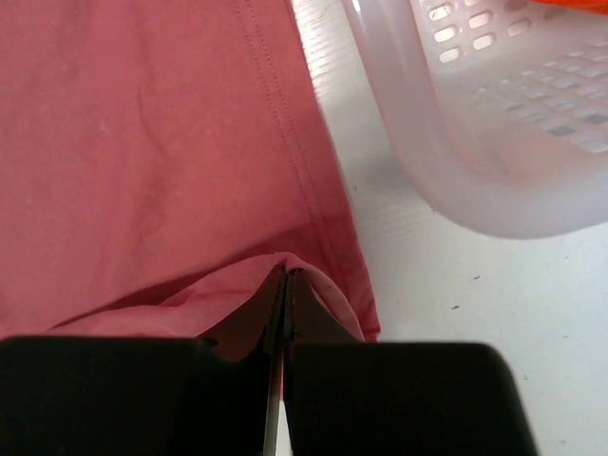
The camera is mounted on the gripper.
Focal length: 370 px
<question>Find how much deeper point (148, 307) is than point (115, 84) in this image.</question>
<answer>40 millimetres.</answer>
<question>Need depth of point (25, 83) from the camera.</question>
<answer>183 millimetres.</answer>
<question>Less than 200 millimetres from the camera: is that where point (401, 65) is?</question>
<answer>Yes.</answer>
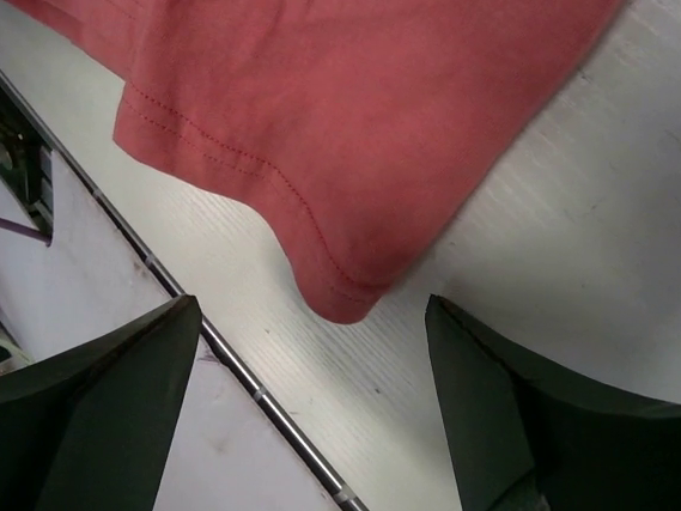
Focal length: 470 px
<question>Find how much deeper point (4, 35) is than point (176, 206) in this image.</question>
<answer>42 millimetres.</answer>
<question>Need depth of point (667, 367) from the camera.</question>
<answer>112 millimetres.</answer>
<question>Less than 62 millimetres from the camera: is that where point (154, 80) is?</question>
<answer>No.</answer>
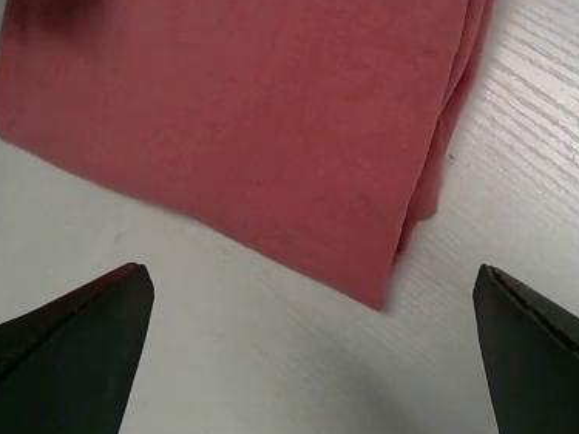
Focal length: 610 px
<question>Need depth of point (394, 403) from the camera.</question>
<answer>279 millimetres.</answer>
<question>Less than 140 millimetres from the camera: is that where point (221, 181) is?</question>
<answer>No.</answer>
